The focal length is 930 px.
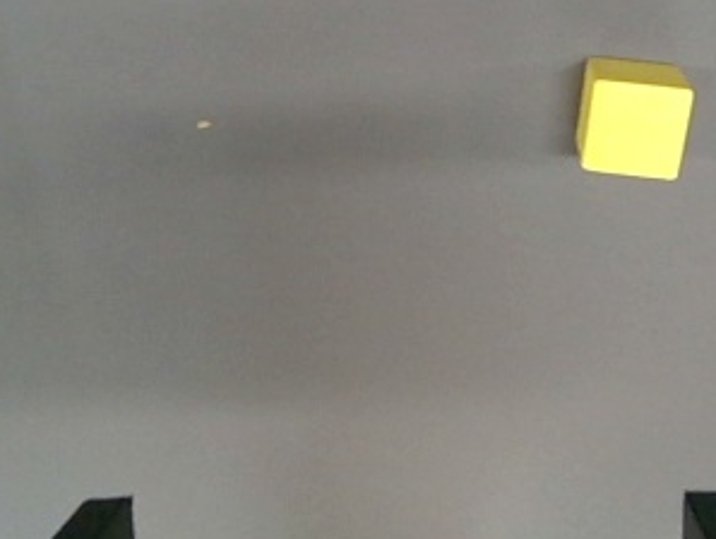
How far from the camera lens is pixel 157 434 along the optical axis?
2.142 feet

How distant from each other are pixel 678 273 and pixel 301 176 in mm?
230

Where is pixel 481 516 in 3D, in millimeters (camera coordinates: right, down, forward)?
(85, 165, 642)

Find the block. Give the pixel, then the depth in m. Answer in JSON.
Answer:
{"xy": [633, 119], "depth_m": 0.458}

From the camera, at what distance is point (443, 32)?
1.632 feet

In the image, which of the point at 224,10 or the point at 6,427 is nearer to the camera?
the point at 224,10

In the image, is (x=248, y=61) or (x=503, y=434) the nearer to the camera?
(x=248, y=61)

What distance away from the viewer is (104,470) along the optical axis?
0.674 m

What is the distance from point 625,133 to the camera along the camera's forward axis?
0.461 metres

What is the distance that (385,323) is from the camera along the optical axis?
0.586 meters

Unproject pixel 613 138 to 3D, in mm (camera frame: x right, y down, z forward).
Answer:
(131, -67, 463)

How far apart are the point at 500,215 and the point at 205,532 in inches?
12.55

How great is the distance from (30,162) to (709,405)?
1.448 ft

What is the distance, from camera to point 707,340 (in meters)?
0.554

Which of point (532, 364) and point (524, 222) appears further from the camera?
point (532, 364)

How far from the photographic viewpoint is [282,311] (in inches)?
23.36

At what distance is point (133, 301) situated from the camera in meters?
0.608

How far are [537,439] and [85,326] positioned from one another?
11.72 inches
